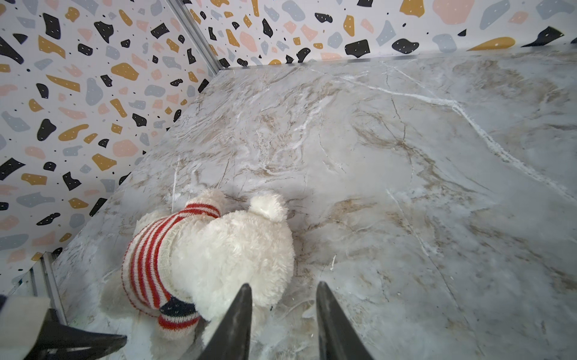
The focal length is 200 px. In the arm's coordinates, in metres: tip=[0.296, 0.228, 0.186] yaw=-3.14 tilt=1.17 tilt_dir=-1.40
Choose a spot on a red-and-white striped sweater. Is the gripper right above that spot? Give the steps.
Red-and-white striped sweater: at (147, 280)
Spot straight below the gripper: (341, 324)
Gap right in the picture ≈ -0.207 m
Gap up in the picture ≈ 0.042 m
Picture right, in the arm's axes = (cos(yaw), sin(yaw)) = (cos(-3.14), sin(-3.14)) = (-1.000, -0.002)
Picture up, in the arm's axes = (-sin(yaw), cos(yaw)) = (0.002, -1.000)
Move = gap right · picture right + gap up · picture up = -0.207 · (-1.000, -0.002) + 0.042 · (0.002, -1.000) = (0.207, -0.042) m
Target = tip + move = (0.296, 0.228) + (0.207, -0.042) = (0.503, 0.186) m
Distance to move = √(0.207² + (-0.042)²) = 0.211 m
Lined up (within 0.02 m)? 0.211 ≥ 0.02, so no
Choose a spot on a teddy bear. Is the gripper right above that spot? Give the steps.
Teddy bear: at (197, 251)
Spot straight below the gripper: (341, 324)
Gap right in the picture ≈ -0.129 m
Gap up in the picture ≈ 0.060 m
Picture right, in the arm's axes = (cos(yaw), sin(yaw)) = (cos(-3.14), sin(-3.14)) = (-1.000, -0.002)
Picture up, in the arm's axes = (-sin(yaw), cos(yaw)) = (0.002, -1.000)
Move = gap right · picture right + gap up · picture up = -0.129 · (-1.000, -0.002) + 0.060 · (0.002, -1.000) = (0.129, -0.060) m
Target = tip + move = (0.296, 0.228) + (0.129, -0.060) = (0.425, 0.168) m
Distance to move = √(0.129² + (-0.060)²) = 0.142 m
Lined up (within 0.02 m)? 0.142 ≥ 0.02, so no
